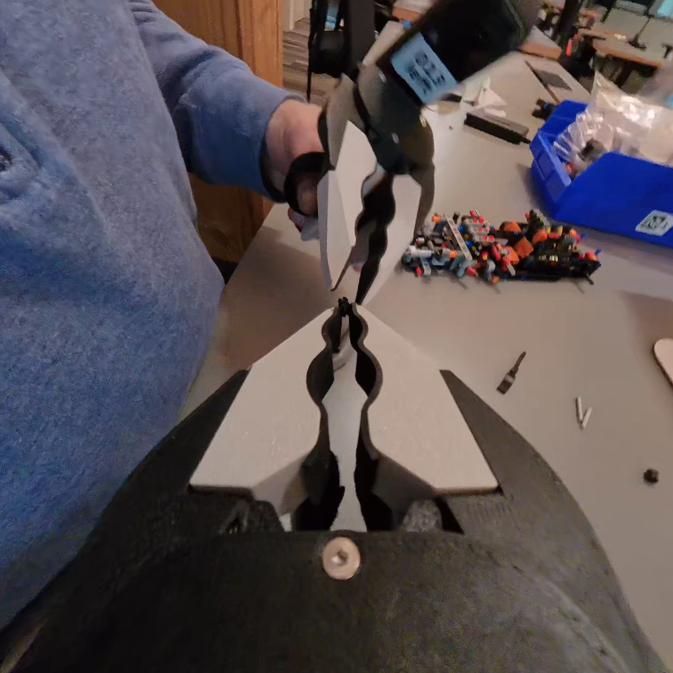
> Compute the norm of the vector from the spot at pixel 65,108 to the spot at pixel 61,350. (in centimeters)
10.6
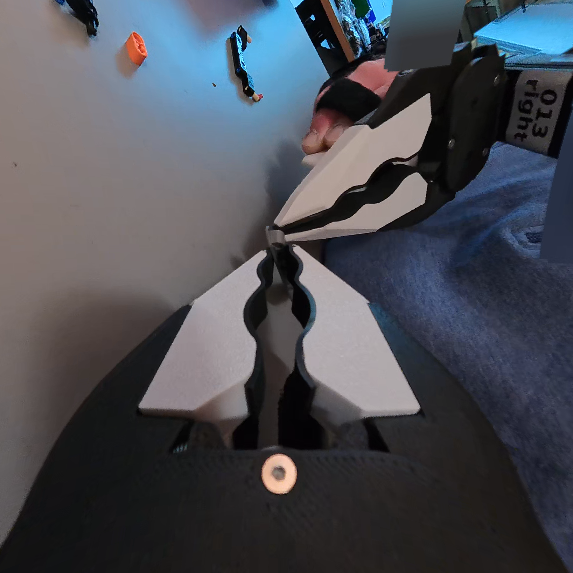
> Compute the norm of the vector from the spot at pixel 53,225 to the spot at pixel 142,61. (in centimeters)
12.7
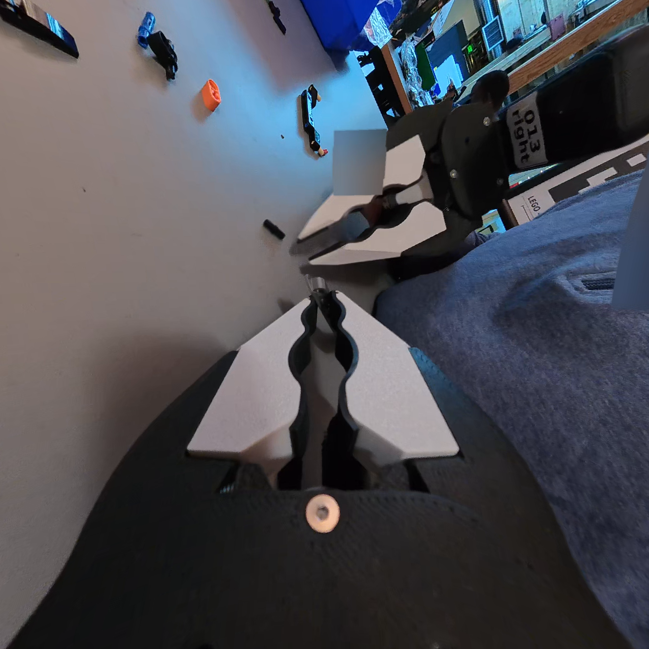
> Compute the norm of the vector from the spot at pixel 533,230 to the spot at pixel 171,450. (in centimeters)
30.8
